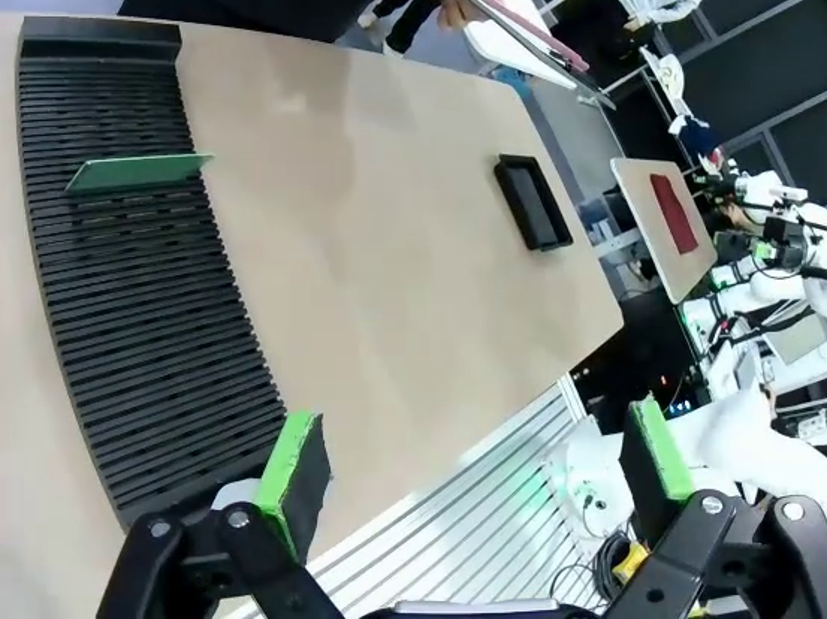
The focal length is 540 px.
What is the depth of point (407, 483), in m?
0.54
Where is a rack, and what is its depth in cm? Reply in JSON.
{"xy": [148, 337], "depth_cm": 37.0}
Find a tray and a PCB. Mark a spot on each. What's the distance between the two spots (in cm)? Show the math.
Tray: pixel (534, 204), depth ≈ 99.9 cm
PCB: pixel (139, 174), depth ≈ 37.9 cm
Difference across the image ≈ 38.4 cm
Depth difference = 99.9 - 37.9 = 62.0 cm
Distance = √(difference across the image² + depth difference²) = √(38.4² + 62.0²) = 72.9 cm
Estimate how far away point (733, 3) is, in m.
3.94
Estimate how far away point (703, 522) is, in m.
0.09
